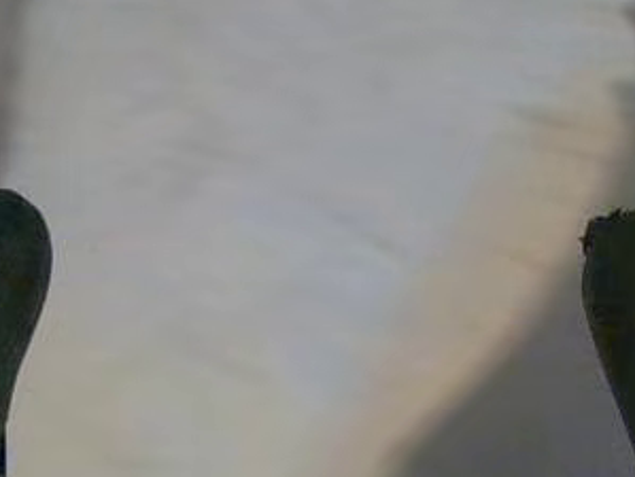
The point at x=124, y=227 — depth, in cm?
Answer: Roughly 48.5 cm.
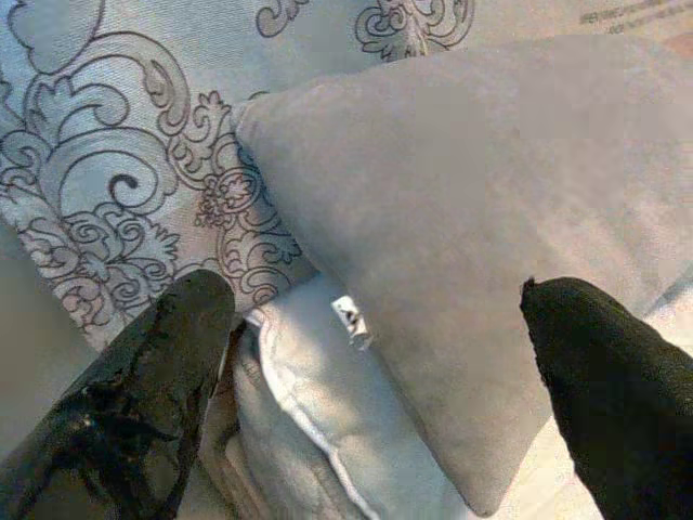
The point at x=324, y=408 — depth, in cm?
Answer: Roughly 32.5 cm.
